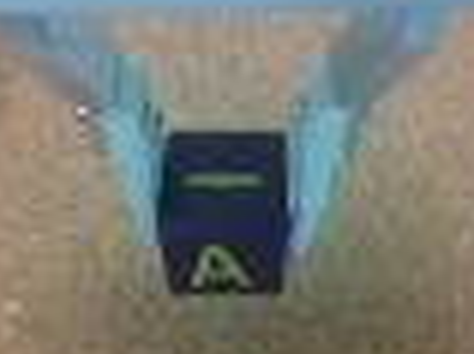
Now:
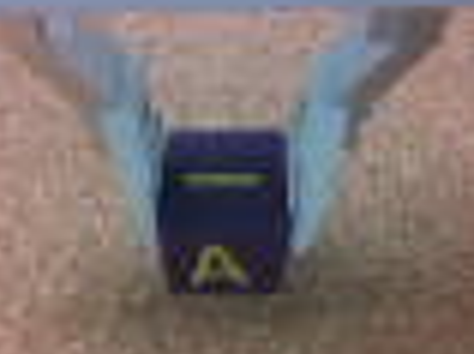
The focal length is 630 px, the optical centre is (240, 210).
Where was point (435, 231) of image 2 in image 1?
[420, 271]
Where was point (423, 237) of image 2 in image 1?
[412, 274]
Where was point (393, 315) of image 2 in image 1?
[387, 324]
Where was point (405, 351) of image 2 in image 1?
[392, 349]
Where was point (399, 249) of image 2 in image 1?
[396, 280]
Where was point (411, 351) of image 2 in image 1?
[395, 349]
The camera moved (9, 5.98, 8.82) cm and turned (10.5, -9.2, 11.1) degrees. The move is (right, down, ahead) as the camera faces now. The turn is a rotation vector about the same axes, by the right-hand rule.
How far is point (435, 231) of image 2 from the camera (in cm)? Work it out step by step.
In image 1: (420, 271)
Lens distortion: small
Without the rotation = (420, 271) rotated by (-10.5, 9.2, -11.1) degrees = (564, 348)
Disparity in x = 564 - 435 = 129 px
Pixels from centre = 564 - 240 = 324 px
Depth = (focal length * move right - pixels from centre * move ahead) / disparity = (630 * 9 - 324 * 8.82) / 129 = (5670 - 2857.68) / 129 = 2812.32 / 129 = 21.8 cm
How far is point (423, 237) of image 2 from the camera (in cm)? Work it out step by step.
In image 1: (412, 274)
Lens distortion: small
Without the rotation = (412, 274) rotated by (-10.5, 9.2, -11.1) degrees = (556, 353)
Disparity in x = 556 - 423 = 133 px
Pixels from centre = 556 - 240 = 316 px
Depth = (focal length * move right - pixels from centre * move ahead) / disparity = (630 * 9 - 316 * 8.82) / 133 = (5670 - 2787.12) / 133 = 2882.88 / 133 = 21.7 cm
